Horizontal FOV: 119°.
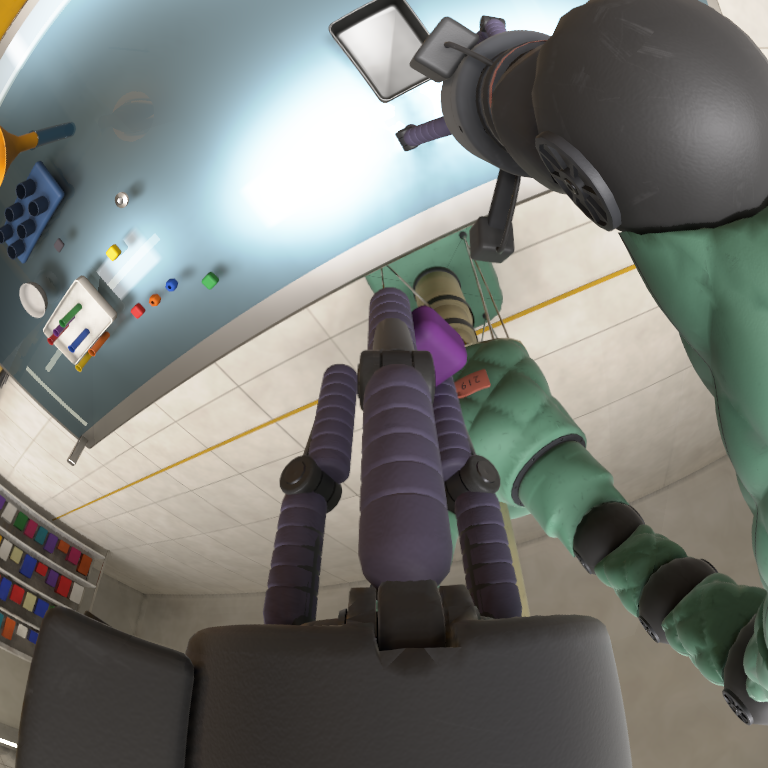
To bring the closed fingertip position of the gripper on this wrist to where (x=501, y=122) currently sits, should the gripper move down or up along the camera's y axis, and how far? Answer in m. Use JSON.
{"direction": "up", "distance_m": 0.089}

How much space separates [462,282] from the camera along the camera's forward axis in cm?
128.2

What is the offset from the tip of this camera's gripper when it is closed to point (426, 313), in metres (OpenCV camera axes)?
(0.012, -0.019, -0.012)

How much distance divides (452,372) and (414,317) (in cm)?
2.3

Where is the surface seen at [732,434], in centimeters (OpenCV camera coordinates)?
(10.0, 1.5, 7.3)

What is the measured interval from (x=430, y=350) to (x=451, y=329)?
0.045 feet

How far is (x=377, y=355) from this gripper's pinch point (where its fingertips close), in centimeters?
5.2

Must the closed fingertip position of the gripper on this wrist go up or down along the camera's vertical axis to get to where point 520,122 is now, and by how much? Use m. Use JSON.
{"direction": "up", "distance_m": 0.083}

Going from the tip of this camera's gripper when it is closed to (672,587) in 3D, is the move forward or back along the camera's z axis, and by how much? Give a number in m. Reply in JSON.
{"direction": "forward", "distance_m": 0.131}

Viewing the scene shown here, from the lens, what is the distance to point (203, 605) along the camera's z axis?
4661 mm

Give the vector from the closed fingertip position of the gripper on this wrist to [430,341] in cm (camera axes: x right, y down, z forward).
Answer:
(1.3, -1.0, -1.6)

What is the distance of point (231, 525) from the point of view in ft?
9.73

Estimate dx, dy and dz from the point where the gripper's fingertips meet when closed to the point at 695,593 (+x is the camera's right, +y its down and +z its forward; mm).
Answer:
(293, 202, 91)

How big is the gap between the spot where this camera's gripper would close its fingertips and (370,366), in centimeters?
5.4

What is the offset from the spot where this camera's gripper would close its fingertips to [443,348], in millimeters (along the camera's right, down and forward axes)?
(17, -8, -13)

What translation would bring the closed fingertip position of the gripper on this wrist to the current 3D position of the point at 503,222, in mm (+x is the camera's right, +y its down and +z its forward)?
(72, -96, 76)

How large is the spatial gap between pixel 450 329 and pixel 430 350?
13 mm

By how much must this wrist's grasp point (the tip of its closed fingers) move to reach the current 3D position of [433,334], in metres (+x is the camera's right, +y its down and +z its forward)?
(0.014, -0.012, -0.016)

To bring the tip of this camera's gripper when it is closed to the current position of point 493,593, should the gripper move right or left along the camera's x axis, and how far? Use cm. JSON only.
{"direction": "right", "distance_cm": 2.6}

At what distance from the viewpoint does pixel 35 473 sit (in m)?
2.65
